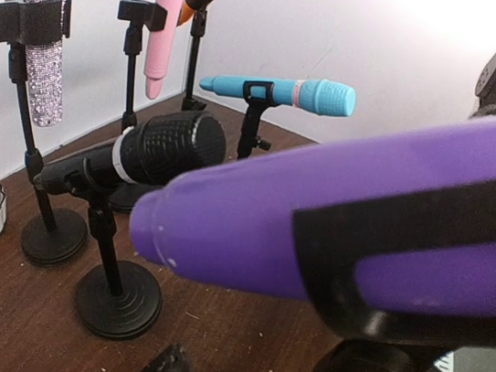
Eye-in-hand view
Q1. If the aim is to nudge the black microphone at 175,143 so it ends up further from the blue microphone at 321,97, should the gripper contact the black microphone at 175,143 on its right or left side from the camera's perspective? Return JSON.
A1. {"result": "right"}

Q2. Viewed from the camera, which direction does the blue microphone at 321,97 move if it trades places with the black microphone at 175,143: right or left? Return JSON.
A2. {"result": "left"}

Q3. Would the blue microphone at 321,97 need a longer hook than the black microphone at 175,143 to pull it in to the camera? Return JSON.
A3. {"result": "yes"}

